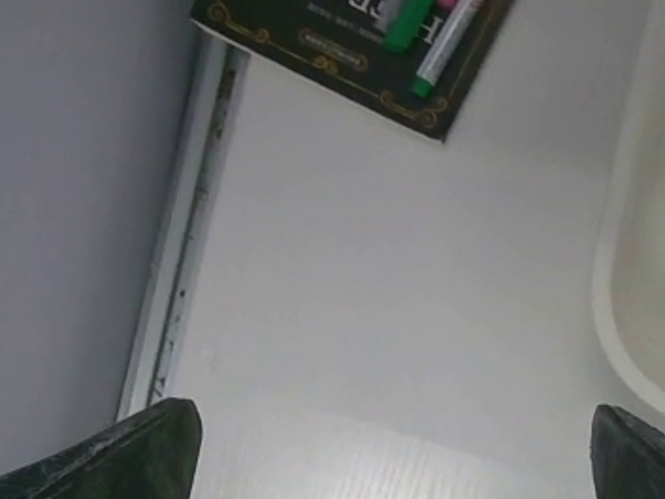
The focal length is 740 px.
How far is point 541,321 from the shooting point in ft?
1.240

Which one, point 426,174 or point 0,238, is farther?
point 426,174

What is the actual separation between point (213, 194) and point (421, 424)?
6.73 inches

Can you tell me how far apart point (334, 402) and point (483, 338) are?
0.090 meters

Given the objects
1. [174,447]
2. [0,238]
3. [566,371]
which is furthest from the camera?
[566,371]

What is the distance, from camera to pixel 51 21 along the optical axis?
33.6 centimetres

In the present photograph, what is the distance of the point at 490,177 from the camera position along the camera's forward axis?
386 mm

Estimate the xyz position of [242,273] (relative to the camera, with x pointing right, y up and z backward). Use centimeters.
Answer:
(-4.9, -1.4, -41.9)

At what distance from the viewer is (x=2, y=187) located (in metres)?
0.331

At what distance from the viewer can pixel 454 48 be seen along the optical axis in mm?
381

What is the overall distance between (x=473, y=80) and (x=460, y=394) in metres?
0.165

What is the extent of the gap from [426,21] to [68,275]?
22.2 cm

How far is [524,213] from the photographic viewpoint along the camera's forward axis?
381 mm

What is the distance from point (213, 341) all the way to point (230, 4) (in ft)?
0.589

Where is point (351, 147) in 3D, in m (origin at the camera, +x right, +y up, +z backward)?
(0.011, 0.054, -0.404)

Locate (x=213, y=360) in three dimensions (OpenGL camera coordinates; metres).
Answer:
(-0.066, -0.063, -0.422)

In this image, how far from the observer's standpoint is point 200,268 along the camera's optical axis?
427 millimetres

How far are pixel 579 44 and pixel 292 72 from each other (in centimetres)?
15.1

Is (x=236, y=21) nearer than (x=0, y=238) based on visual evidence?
No

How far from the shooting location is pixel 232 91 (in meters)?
0.427

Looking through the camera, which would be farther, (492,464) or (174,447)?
(492,464)

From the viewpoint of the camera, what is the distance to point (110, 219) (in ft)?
1.354

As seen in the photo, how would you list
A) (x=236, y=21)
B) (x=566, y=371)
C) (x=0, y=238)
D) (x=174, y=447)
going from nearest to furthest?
1. (x=174, y=447)
2. (x=0, y=238)
3. (x=566, y=371)
4. (x=236, y=21)
